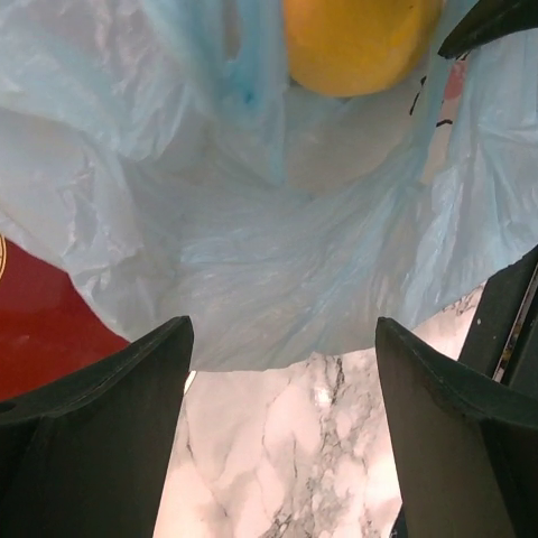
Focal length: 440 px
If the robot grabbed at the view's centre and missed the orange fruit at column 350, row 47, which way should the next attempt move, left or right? right
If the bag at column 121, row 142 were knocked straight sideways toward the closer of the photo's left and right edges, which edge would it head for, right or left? left
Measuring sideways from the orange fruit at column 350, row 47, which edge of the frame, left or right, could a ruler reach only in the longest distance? left
